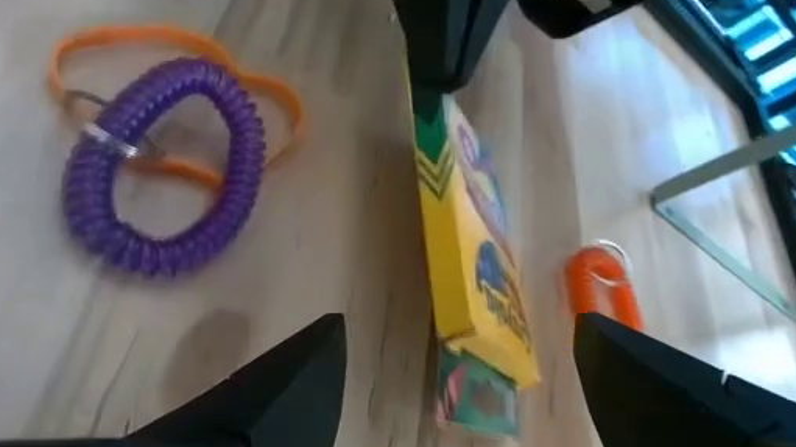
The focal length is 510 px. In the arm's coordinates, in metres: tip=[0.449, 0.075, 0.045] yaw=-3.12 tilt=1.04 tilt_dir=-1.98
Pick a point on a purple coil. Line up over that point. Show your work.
Purple coil: at (144, 254)
Going straight down, the gripper lands at: (438, 342)
Offset right in the image ≈ -0.063 m
Offset up in the image ≈ 0.016 m
Image right, in the arm's axes = (cos(yaw), sin(yaw)) = (cos(-3.12), sin(-3.12)) = (-1.000, -0.022)
Image up, in the arm's axes = (-sin(yaw), cos(yaw)) = (0.022, -1.000)
Move = offset right × image right + offset up × image up = -0.063 × (-1.000, -0.022) + 0.016 × (0.022, -1.000) = (0.063, -0.015) m
Goal = tip + move = (0.449, 0.075) + (0.063, -0.015) = (0.512, 0.060) m
Distance to move = √(0.063² + (-0.015)²) = 0.065 m
Lined up before moving (within 0.02 m)? 0.065 ≥ 0.02, so no
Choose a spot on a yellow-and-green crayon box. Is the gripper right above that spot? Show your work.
Yellow-and-green crayon box: at (480, 320)
Going straight down, the gripper lands at: (438, 342)
Offset right in the image ≈ 0.011 m
Offset up in the image ≈ 0.007 m
Image right, in the arm's axes = (cos(yaw), sin(yaw)) = (cos(-3.12), sin(-3.12)) = (-1.000, -0.022)
Image up, in the arm's axes = (-sin(yaw), cos(yaw)) = (0.022, -1.000)
Move = offset right × image right + offset up × image up = 0.011 × (-1.000, -0.022) + 0.007 × (0.022, -1.000) = (-0.011, -0.007) m
Goal = tip + move = (0.449, 0.075) + (-0.011, -0.007) = (0.438, 0.068) m
Distance to move = √((-0.011)² + (-0.007)²) = 0.013 m
Lined up (within 0.02 m)? 0.013 < 0.02, so yes
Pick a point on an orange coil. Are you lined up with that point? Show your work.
Orange coil: at (594, 268)
Going straight down, the gripper lands at: (438, 342)
Offset right in the image ≈ 0.122 m
Offset up in the image ≈ 0.072 m
Image right, in the arm's axes = (cos(yaw), sin(yaw)) = (cos(-3.12), sin(-3.12)) = (-1.000, -0.022)
Image up, in the arm's axes = (-sin(yaw), cos(yaw)) = (0.022, -1.000)
Move = offset right × image right + offset up × image up = 0.122 × (-1.000, -0.022) + 0.072 × (0.022, -1.000) = (-0.120, -0.075) m
Goal = tip + move = (0.449, 0.075) + (-0.120, -0.075) = (0.329, 0.000) m
Distance to move = √((-0.120)² + (-0.075)²) = 0.142 m
Lined up (within 0.02 m)? 0.142 ≥ 0.02, so no
